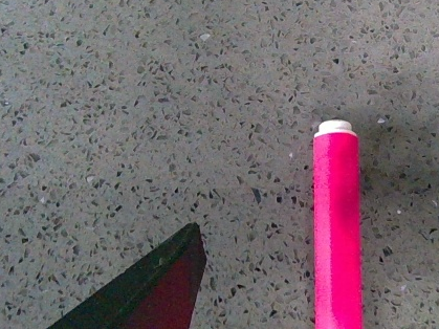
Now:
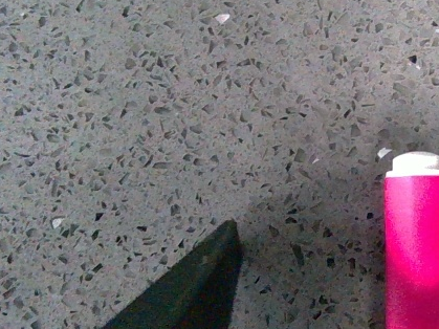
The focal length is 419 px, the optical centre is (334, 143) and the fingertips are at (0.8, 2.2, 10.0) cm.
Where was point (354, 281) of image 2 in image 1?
[295, 211]
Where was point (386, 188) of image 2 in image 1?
[314, 145]
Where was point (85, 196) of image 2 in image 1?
[111, 159]
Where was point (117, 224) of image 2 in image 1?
[132, 179]
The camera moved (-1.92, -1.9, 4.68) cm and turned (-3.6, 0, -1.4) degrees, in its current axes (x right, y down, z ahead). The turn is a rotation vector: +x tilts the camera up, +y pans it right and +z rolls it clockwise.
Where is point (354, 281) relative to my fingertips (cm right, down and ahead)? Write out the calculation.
Match in image 1: (295, 211)
Lens distortion: small
Corrected for the turn = (295, 211) rotated by (3.6, 0, 1.4) degrees = (294, 183)
Parallax in y = 183 − 281 = -98 px
Pixels from centre = 183 − 143 = 40 px
Depth = (focal length × move down − pixels from centre × move ahead) / parallax = (419 × (-1.9) − 40 × 4.68) / (-98) = (-796.1 − 187.2) / (-98) = -983.3 / (-98) = 10.0 cm
Right of the camera = (x − centre x) × depth / focal length = (354 − 334) × 10.0 / 419 = 0.5 cm
Down from the camera = (y − centre y) × depth / focal length = (281 − 143) × 10.0 / 419 = 3.3 cm
Offset = (right, down, depth) − fingertips = (0.5, 3.3, 10.0) − (0.8, 2.2, 10.0) = (-0.3, 1.1, 0.0) cm
Would the fingertips close on that exact spot? yes
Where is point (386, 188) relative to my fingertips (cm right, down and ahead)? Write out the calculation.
Match in image 1: (314, 145)
Lens distortion: small
Corrected for the turn = (314, 145) rotated by (3.6, 0, 1.4) degrees = (314, 118)
Parallax in x = 314 − 386 = -72 px
Pixels from centre = 314 − 334 = -20 px
Depth = (focal length × move right − pixels from centre × move ahead) / parallax = (419 × (-1.92) − (-20) × 4.68) / (-72) = (-804.48 − (-93.6)) / (-72) = -710.88 / (-72) = 9.9 cm
Right of the camera = (x − centre x) × depth / focal length = (386 − 334) × 9.9 / 419 = 1.2 cm
Down from the camera = (y − centre y) × depth / focal length = (188 − 143) × 9.9 / 419 = 1.1 cm
Offset = (right, down, depth) − fingertips = (1.2, 1.1, 9.9) − (0.8, 2.2, 10.0) = (0.4, -1.1, -0.1) cm
Would the fingertips close on that exact spot? maybe
